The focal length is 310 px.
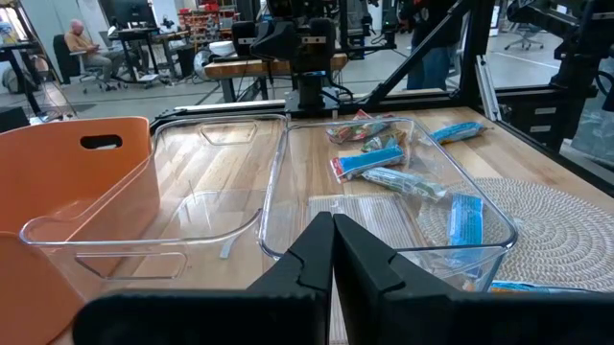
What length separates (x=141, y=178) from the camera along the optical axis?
36.3 cm

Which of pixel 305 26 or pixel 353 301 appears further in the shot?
pixel 305 26

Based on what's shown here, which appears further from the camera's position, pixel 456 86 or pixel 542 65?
pixel 542 65

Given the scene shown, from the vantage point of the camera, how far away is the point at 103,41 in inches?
131.87

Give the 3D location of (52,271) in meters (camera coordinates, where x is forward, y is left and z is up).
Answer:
(0.246, 0.206, -0.077)

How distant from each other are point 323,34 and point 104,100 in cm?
324.0

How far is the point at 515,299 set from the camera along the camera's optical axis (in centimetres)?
3.5

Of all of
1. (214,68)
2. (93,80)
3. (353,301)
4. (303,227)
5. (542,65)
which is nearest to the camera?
(353,301)

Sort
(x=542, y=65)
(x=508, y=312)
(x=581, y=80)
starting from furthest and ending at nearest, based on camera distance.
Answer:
1. (x=542, y=65)
2. (x=581, y=80)
3. (x=508, y=312)

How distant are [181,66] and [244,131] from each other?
9.070 feet

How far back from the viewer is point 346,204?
39.8cm

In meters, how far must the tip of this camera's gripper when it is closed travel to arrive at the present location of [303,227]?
0.260

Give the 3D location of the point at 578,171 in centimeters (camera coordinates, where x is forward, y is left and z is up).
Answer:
(42.2, -37.0, 0.6)

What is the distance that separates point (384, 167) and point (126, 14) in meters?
3.478

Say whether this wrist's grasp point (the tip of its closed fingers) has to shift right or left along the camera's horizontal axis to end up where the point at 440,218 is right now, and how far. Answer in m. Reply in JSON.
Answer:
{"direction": "right", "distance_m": 0.136}

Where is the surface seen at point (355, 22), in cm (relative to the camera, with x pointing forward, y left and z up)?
(192.5, -28.5, 95.3)

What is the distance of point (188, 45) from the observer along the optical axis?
9.732ft

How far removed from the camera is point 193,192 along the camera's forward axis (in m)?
0.460

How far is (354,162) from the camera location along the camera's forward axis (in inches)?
18.12

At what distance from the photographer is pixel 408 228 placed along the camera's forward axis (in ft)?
1.137

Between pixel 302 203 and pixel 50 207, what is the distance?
355 millimetres

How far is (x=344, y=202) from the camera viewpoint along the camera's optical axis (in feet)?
1.322

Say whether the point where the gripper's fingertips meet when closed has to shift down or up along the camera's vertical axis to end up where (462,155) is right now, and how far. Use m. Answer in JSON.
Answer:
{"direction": "up", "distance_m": 0.050}

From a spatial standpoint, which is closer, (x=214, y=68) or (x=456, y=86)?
(x=456, y=86)

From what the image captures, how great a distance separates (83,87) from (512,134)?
14.107 ft

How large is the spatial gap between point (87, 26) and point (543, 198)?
433.5 cm

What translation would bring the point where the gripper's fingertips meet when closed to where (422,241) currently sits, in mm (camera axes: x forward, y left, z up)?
(216, -108, -51)
